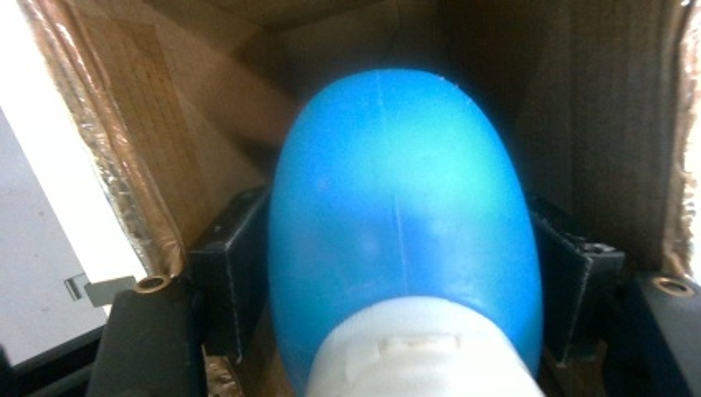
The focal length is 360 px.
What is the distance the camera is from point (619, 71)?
0.07 m

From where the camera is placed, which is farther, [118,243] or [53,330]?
[53,330]

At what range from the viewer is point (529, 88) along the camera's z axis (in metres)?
0.11

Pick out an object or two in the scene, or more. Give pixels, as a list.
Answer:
- blue bottle (397, 205)

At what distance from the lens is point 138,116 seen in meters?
0.07

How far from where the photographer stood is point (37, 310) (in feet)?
3.57

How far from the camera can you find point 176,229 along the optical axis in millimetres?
66

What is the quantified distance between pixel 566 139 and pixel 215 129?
94 millimetres

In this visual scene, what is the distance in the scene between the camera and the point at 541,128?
0.10m

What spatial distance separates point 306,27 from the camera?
200mm

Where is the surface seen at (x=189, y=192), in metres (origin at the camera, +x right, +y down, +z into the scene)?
(-0.034, -0.001, 0.074)

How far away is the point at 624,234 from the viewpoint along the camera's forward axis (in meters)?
0.07

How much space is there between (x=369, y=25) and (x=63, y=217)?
26.6 cm

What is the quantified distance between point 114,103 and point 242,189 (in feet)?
0.16

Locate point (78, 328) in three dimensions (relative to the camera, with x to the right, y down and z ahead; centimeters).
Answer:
(-84.3, 40.0, 110.1)

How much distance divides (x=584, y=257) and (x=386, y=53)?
0.558 feet

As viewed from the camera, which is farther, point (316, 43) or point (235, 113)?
point (316, 43)
